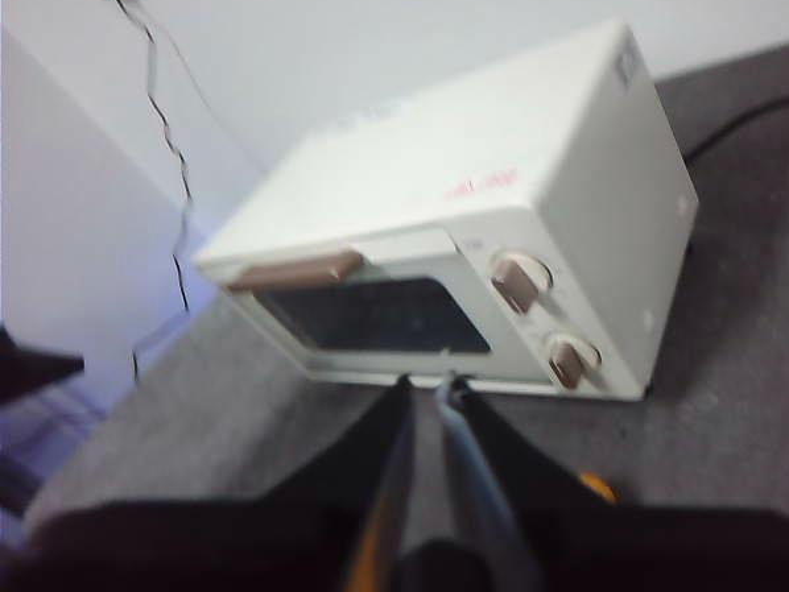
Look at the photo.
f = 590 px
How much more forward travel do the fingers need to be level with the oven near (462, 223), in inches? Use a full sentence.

For the fingertips to be even with the oven near (462, 223), the arm must advance 8.8 in.

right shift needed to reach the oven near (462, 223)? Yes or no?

yes

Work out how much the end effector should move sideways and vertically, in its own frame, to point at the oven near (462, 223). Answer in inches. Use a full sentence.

The sideways and vertical offset from the gripper's axis to the oven near (462, 223) is 0.7 in to the right and 0.9 in down.

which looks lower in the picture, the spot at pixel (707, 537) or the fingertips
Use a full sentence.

In the picture, the spot at pixel (707, 537) appears lower than the fingertips.

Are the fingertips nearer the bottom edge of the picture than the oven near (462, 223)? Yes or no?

Yes.

